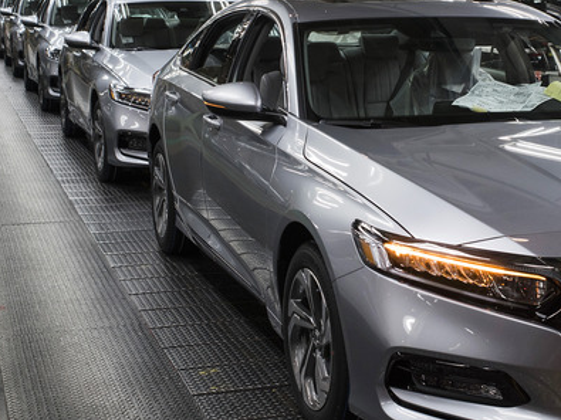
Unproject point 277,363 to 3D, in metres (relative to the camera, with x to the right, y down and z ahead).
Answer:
(-0.01, 0.70, 4.90)

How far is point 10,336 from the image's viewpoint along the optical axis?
5.42 m

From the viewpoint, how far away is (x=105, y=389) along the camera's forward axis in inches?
183

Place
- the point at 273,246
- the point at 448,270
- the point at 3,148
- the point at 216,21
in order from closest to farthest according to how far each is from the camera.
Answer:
1. the point at 448,270
2. the point at 273,246
3. the point at 216,21
4. the point at 3,148

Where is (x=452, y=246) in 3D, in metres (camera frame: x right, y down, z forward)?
(0.52, 0.11, 3.19)

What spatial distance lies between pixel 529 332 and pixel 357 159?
1010 mm

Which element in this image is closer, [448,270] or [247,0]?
[448,270]

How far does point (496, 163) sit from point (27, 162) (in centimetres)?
770

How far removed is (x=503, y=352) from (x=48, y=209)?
5.92 meters

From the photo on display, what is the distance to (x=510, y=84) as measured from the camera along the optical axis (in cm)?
464

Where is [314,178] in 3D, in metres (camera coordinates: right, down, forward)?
(0.13, -0.12, 3.92)

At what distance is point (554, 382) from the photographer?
3085 millimetres

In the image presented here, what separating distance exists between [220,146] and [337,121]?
36.7 inches

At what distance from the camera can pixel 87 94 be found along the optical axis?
32.6 ft

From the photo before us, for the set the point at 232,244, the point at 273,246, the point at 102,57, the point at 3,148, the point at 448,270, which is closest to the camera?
the point at 448,270

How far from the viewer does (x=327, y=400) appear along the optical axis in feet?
12.5

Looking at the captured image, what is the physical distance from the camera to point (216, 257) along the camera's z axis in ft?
17.6

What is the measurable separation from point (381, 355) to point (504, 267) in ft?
1.62

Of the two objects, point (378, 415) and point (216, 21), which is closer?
point (378, 415)

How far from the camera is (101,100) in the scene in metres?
9.08

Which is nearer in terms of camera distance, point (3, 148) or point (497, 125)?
point (497, 125)

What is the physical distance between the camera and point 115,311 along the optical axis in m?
5.79

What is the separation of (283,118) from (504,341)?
165 centimetres
